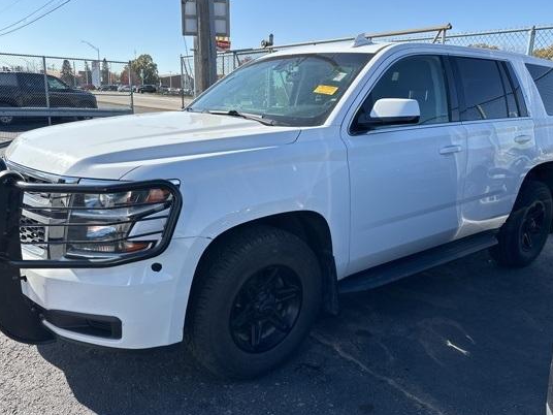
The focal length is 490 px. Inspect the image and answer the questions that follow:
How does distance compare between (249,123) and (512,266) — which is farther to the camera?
(512,266)

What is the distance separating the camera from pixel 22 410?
102 inches

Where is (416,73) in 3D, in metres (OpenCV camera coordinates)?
(1.02, -0.98, 3.61)

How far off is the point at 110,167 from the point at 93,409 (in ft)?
4.34

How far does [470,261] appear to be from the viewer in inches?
201

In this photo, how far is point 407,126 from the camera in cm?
342

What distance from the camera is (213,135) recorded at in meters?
2.70

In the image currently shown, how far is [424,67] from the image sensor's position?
12.1ft

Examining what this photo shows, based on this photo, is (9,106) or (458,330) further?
(9,106)

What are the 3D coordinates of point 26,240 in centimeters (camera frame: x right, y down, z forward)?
(-124, 16, 243)

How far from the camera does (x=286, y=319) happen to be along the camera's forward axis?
2.99m

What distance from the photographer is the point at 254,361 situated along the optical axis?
2.81 metres

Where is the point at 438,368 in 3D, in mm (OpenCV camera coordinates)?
(1025, 1013, 3107)

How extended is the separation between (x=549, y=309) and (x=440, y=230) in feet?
3.97

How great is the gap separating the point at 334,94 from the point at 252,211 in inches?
42.9

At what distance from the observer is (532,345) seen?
3453 millimetres

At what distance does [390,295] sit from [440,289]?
508 millimetres

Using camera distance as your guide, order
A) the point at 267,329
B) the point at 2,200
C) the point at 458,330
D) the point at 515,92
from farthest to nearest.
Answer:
the point at 515,92 > the point at 458,330 > the point at 267,329 > the point at 2,200

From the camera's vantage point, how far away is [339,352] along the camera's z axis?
325 cm

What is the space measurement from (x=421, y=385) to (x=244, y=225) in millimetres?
1433

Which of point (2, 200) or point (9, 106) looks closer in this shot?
point (2, 200)

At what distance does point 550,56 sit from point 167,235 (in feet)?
24.9

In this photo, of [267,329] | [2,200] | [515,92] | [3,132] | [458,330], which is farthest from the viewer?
[3,132]
